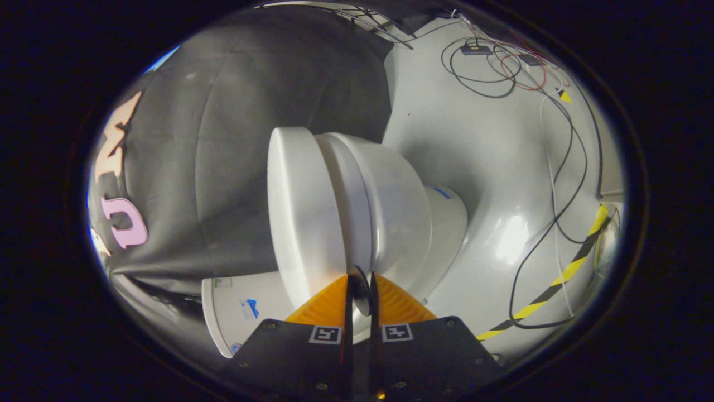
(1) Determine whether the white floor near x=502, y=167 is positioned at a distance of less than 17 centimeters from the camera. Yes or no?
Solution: no
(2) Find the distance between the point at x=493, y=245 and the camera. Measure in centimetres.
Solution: roughly 33.0 centimeters
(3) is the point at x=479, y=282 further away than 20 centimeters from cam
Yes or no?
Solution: yes
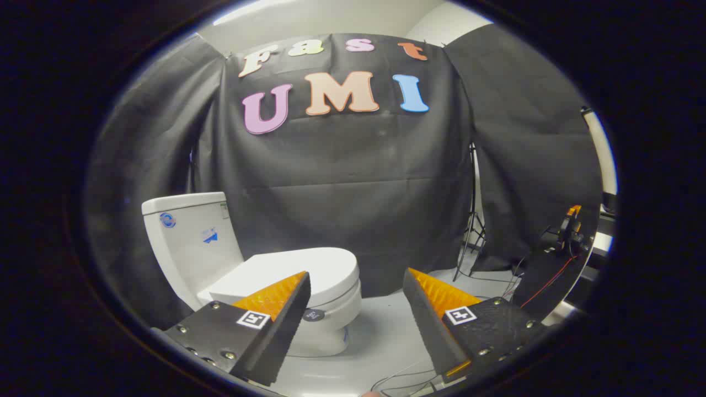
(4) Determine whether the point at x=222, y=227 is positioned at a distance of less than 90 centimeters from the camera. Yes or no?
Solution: yes
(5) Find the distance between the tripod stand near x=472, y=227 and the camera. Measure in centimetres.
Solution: roughly 93.2 centimeters
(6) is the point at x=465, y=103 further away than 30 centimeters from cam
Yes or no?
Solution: yes
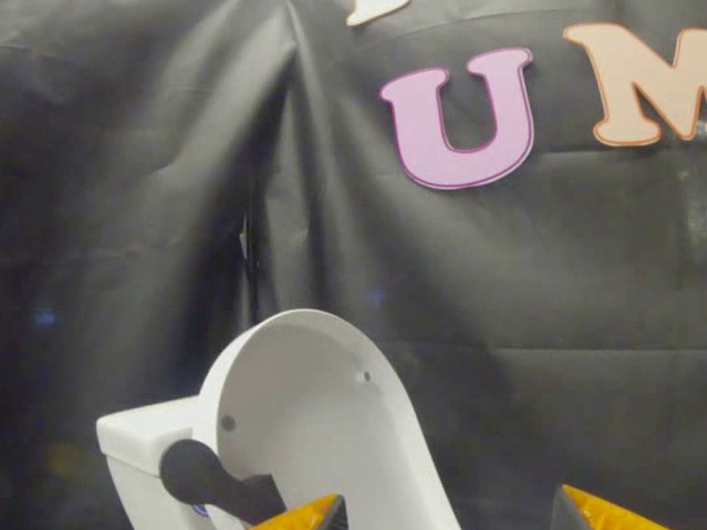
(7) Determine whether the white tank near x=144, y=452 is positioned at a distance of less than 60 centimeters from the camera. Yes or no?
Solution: yes
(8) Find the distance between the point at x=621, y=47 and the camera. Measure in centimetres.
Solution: roughly 59.5 centimeters
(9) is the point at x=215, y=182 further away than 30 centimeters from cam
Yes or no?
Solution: yes
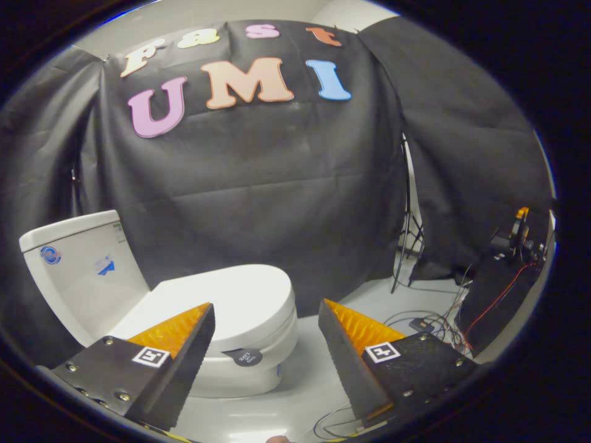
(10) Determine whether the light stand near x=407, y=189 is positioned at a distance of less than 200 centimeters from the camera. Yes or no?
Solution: yes
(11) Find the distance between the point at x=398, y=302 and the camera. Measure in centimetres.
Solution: roughly 85.1 centimeters
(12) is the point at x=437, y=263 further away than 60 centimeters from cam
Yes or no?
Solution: yes
